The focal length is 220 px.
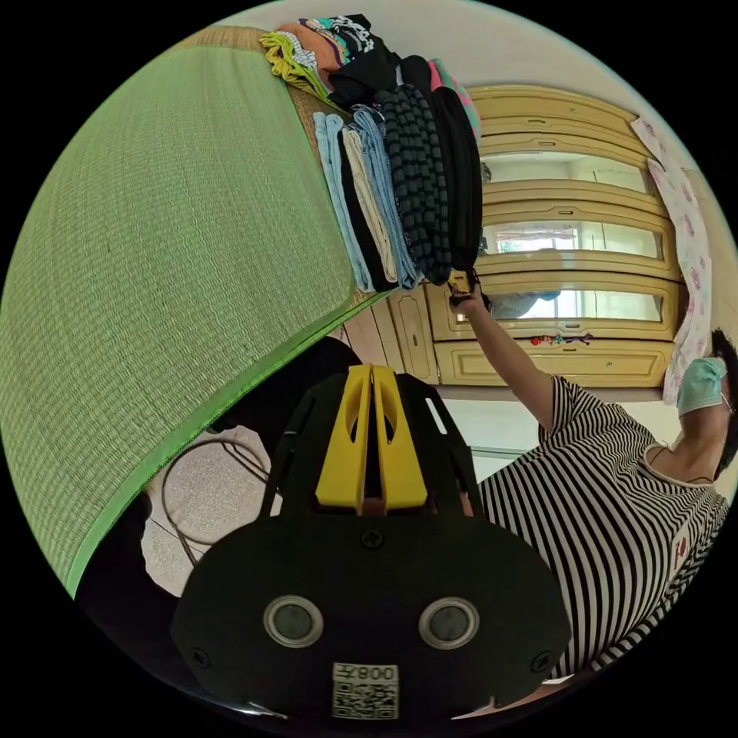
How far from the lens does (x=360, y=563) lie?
42 mm

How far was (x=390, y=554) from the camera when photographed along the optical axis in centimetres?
4.4

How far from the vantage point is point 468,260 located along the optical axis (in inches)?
17.06

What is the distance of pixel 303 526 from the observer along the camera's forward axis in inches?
1.94
